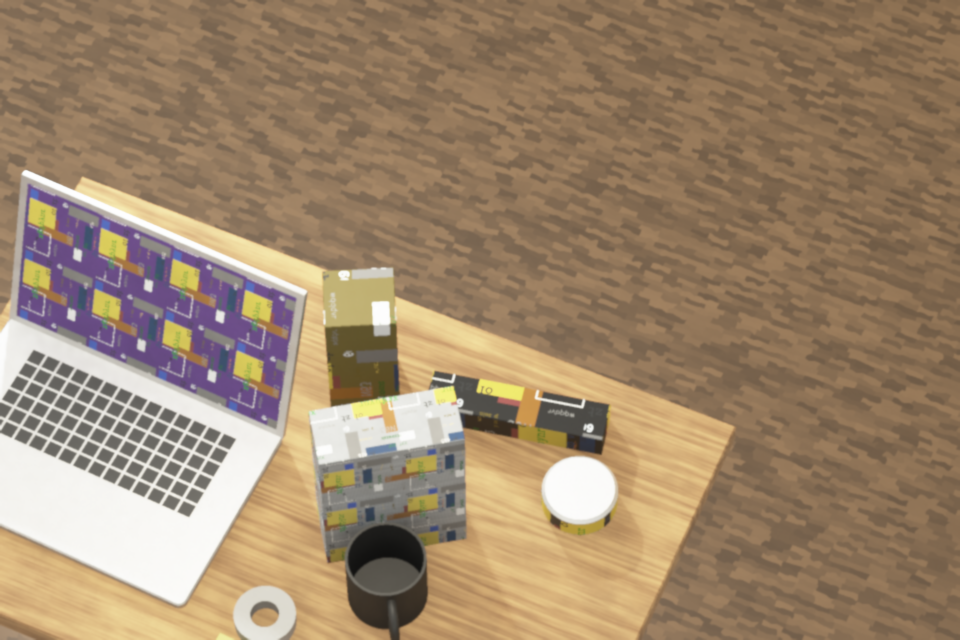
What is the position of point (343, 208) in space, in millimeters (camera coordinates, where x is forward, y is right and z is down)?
(5358, -200, -163)

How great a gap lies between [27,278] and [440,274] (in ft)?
4.063

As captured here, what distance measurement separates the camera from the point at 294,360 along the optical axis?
4.042 m

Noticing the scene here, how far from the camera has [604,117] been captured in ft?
17.839

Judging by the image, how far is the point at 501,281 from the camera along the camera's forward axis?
5294mm

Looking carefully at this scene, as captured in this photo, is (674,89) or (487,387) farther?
(674,89)

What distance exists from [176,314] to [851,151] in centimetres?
161.4

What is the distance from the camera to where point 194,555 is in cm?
404.7

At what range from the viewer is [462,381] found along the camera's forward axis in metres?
4.129

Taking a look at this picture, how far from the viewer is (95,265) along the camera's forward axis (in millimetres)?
4090

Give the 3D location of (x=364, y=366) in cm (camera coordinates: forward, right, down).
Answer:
(405.6, -12.8, 5.2)

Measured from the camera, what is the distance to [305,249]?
5.323 m

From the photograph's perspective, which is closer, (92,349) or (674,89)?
(92,349)

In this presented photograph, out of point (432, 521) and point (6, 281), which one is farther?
point (6, 281)

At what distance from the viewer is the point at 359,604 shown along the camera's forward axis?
398.4 cm

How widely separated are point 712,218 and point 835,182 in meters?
0.193

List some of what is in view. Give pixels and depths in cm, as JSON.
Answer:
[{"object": "mug", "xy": [386, 576], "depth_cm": 404.2}]

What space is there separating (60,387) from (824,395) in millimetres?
1422
